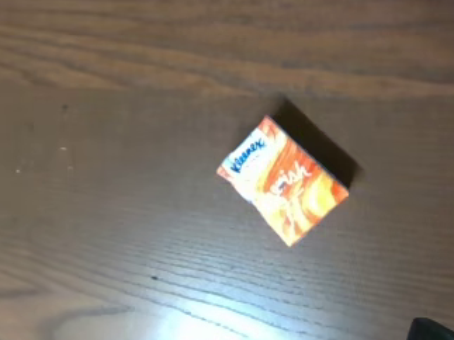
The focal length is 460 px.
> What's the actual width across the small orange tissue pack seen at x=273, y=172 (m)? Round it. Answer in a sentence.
From the image, the width of the small orange tissue pack seen at x=273, y=172 is estimated at 0.05 m.
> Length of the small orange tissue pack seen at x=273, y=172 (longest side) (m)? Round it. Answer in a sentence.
The overall length of the small orange tissue pack seen at x=273, y=172 works out to 0.07 m.
